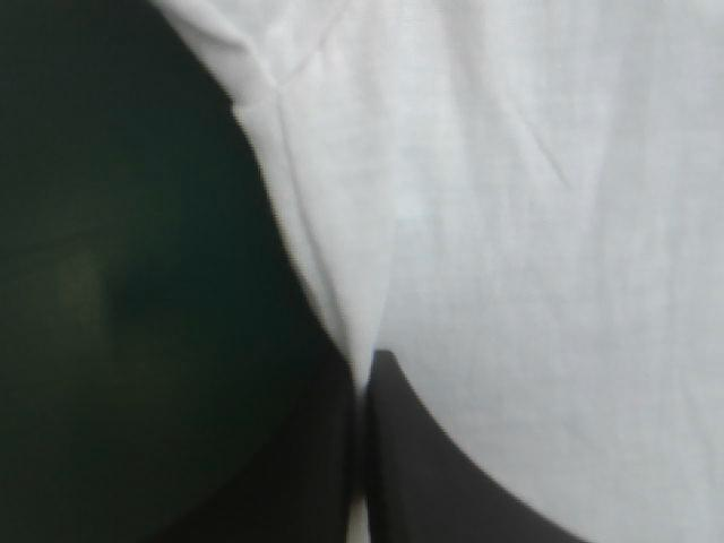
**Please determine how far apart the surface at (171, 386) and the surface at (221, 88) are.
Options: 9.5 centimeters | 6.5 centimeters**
6.5 centimeters

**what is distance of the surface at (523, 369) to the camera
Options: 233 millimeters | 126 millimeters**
126 millimeters

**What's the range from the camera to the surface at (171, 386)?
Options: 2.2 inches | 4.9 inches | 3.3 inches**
4.9 inches

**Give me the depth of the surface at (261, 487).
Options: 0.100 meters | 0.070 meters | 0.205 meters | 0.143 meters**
0.070 meters

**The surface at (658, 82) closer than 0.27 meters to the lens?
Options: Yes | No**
Yes

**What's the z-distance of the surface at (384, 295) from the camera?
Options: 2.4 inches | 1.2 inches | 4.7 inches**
4.7 inches

